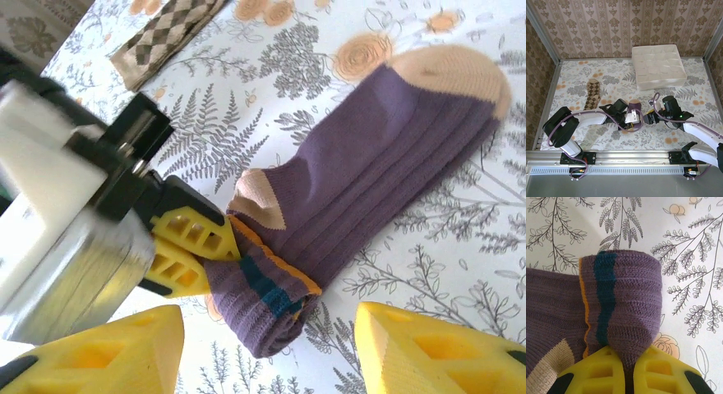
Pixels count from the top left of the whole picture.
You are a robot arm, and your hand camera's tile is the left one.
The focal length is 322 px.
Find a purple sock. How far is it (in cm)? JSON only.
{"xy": [370, 180], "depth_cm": 18.6}
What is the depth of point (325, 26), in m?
0.26
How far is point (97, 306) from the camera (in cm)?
9.1
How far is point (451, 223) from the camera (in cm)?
16.8
